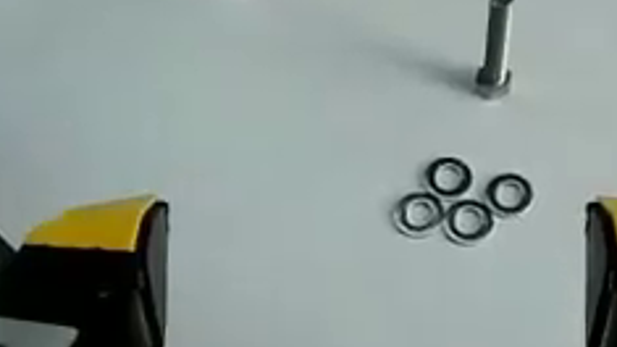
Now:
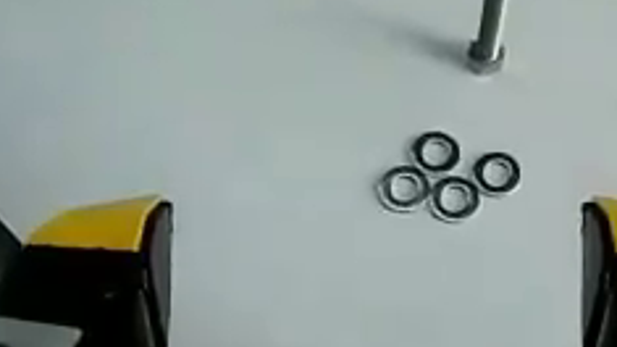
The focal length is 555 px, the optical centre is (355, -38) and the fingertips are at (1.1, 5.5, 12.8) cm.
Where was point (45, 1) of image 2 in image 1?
[57, 44]
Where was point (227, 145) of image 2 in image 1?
[240, 179]
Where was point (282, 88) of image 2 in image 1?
[293, 121]
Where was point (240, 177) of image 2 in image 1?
[253, 207]
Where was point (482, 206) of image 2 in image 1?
[496, 227]
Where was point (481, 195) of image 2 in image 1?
[495, 217]
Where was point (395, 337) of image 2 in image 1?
out of view
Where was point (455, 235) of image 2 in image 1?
[469, 257]
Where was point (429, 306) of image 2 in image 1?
[445, 327]
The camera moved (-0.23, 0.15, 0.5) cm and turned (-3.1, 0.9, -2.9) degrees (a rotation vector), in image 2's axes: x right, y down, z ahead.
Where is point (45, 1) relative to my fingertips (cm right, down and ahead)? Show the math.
Same point in image 1: (57, 44)
Lens distortion: too large to triangulate
Depth ≈ 28.6 cm
Right of the camera ≈ -18.0 cm
Down from the camera ≈ 2.2 cm
From the fingertips = (right, down, depth) - fingertips = (-18.0, 2.2, 28.6) - (1.1, 5.5, 12.8) = (-19.1, -3.3, 15.8) cm
Would closing now pinch that exact spot? no
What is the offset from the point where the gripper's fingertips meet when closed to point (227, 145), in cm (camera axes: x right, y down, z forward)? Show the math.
Same point in image 1: (240, 179)
Lens distortion: too large to triangulate
Depth ≈ 22.1 cm
Right of the camera ≈ -5.4 cm
Down from the camera ≈ 7.7 cm
From the fingertips = (right, down, depth) - fingertips = (-5.4, 7.7, 22.1) - (1.1, 5.5, 12.8) = (-6.5, 2.2, 9.3) cm
Would closing now pinch that exact spot? no
